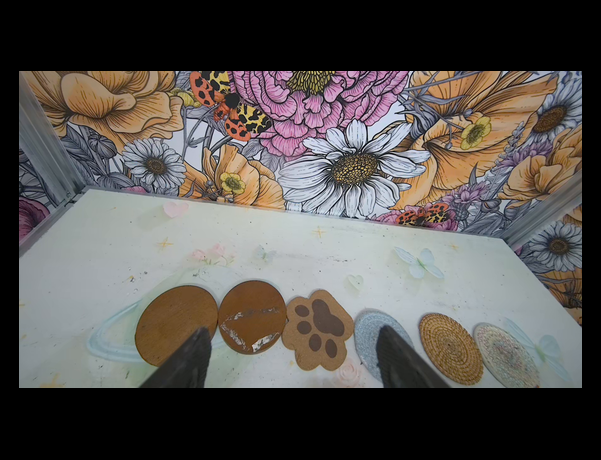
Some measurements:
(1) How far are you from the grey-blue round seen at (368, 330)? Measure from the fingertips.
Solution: 32.6 cm
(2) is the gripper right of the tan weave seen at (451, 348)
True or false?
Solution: false
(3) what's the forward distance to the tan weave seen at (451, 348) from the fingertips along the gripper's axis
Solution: 17.5 cm
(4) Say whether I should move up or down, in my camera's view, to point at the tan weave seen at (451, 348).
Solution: down
